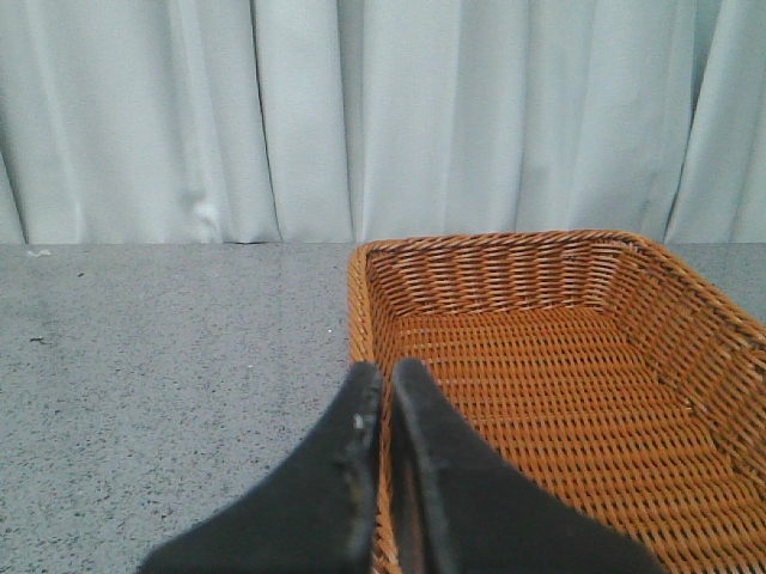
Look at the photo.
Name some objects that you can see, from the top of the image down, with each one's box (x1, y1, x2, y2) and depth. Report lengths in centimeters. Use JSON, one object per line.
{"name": "white curtain", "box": [0, 0, 766, 243], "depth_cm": 60.0}
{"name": "brown wicker basket", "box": [348, 231, 766, 573], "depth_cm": 40.3}

